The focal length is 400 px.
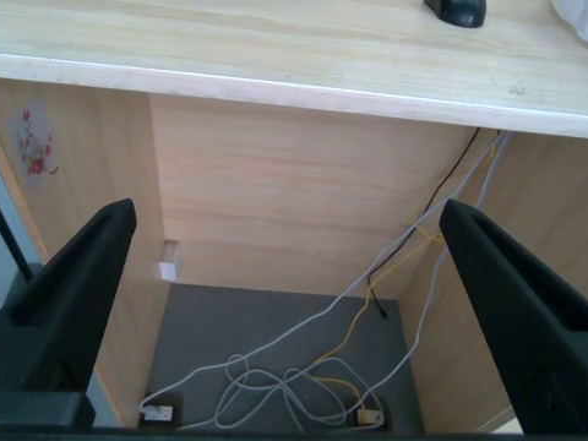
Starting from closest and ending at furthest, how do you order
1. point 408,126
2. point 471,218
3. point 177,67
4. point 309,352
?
point 471,218, point 177,67, point 408,126, point 309,352

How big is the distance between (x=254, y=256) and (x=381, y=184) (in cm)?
43.5

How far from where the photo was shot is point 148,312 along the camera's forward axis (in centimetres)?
103.6

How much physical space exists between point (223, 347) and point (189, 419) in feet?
0.715

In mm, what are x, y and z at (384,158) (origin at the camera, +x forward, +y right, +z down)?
(986, 209, -145)

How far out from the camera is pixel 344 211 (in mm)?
1105

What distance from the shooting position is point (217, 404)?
1.101m

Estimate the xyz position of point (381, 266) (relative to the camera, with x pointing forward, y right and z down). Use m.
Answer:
(1.266, 0.262, 0.139)

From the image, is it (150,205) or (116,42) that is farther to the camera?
(150,205)

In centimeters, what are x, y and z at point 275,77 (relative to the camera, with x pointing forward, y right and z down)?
(30.7, -1.5, -10.6)

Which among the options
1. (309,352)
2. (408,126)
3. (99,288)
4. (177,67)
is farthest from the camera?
(309,352)

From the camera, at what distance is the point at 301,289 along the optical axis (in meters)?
1.359

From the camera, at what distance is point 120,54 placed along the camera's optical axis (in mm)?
312

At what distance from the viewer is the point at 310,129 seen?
924mm

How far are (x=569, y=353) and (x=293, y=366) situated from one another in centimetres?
118.8

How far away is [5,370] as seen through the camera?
0.229 feet

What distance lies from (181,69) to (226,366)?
1.025m

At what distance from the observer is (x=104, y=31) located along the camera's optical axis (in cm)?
33.0

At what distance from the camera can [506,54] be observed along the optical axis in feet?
1.303

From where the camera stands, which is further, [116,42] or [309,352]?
[309,352]

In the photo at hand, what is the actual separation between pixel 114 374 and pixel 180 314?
48.2cm

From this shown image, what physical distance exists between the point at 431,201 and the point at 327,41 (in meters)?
0.798

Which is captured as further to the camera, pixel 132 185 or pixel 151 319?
pixel 151 319
